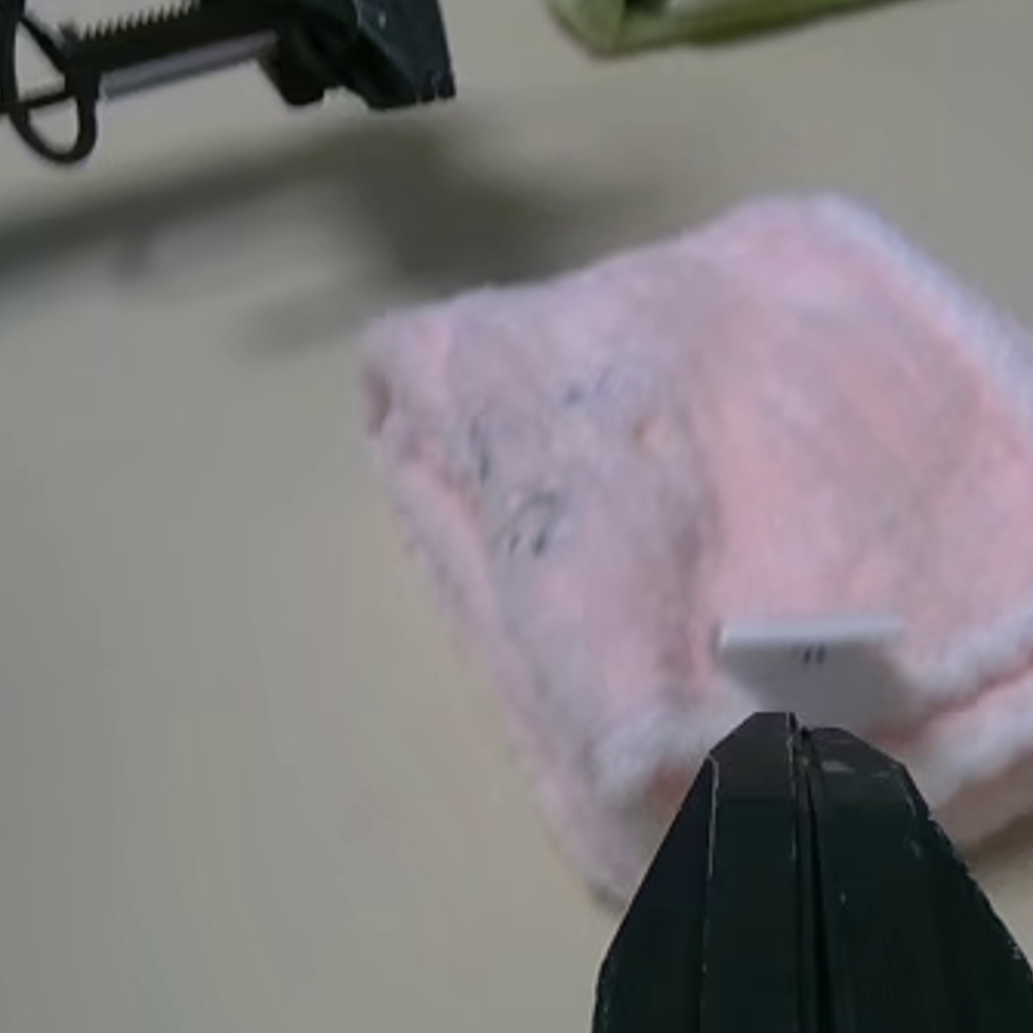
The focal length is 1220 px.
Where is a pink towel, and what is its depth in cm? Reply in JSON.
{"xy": [760, 417], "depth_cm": 22.9}
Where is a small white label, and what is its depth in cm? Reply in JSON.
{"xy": [821, 670], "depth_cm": 18.5}
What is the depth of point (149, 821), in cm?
21.3
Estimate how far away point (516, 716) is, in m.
0.210
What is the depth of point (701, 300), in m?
0.256
